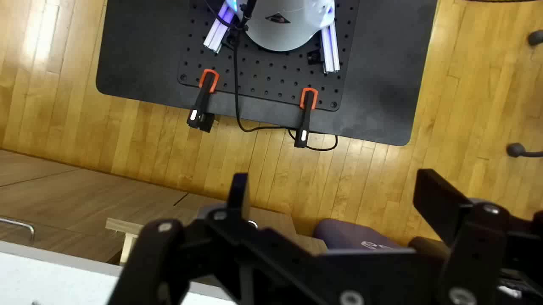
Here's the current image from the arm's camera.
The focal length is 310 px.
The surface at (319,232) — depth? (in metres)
1.285 m.
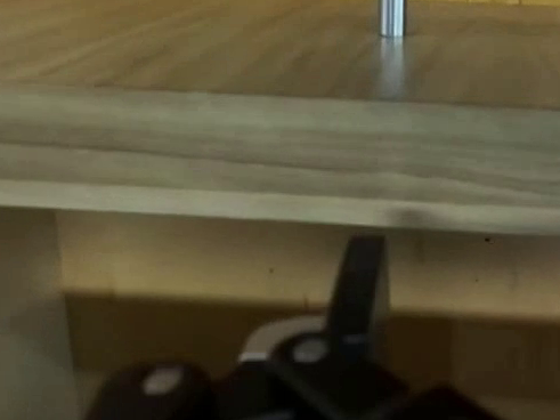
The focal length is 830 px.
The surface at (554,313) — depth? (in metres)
0.274 m.
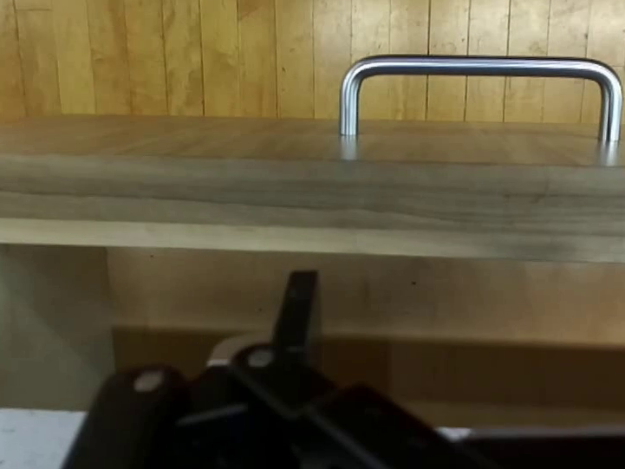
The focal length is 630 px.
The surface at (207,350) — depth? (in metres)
0.320 m.
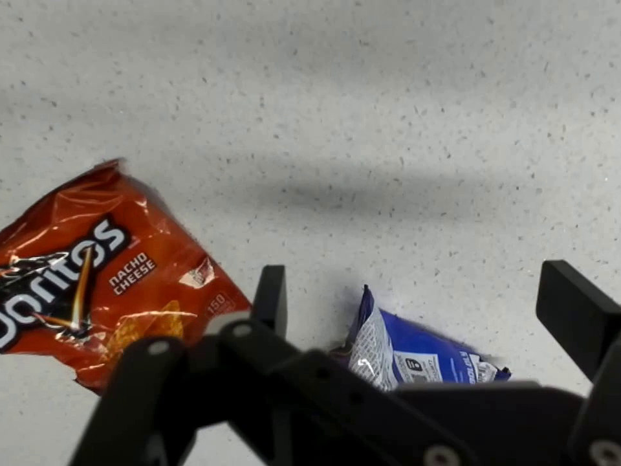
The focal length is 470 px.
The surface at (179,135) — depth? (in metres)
0.243 m.
